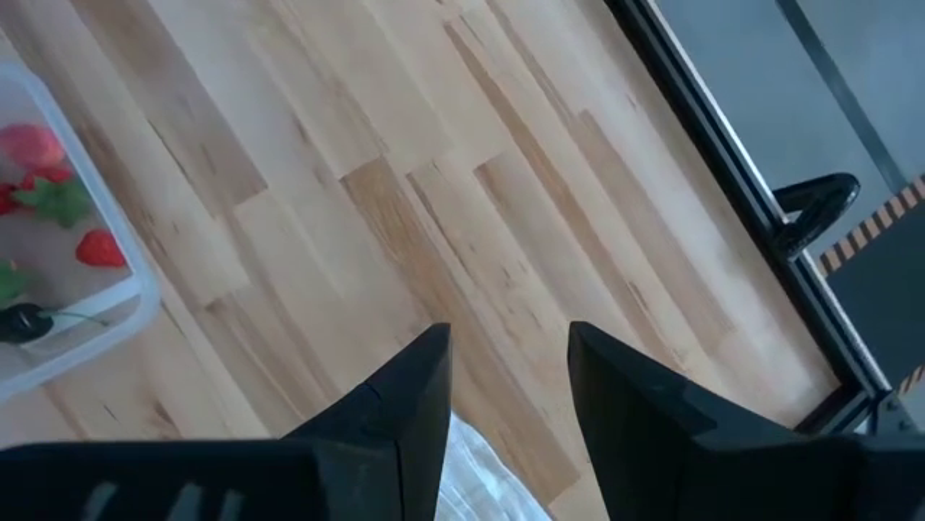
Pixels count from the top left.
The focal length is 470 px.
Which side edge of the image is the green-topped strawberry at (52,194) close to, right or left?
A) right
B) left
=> B)
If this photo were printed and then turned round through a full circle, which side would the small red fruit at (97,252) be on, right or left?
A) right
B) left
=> B)
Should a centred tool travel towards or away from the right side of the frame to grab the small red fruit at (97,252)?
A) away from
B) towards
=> A)
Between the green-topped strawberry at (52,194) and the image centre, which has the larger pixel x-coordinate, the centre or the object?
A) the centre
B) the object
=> A)
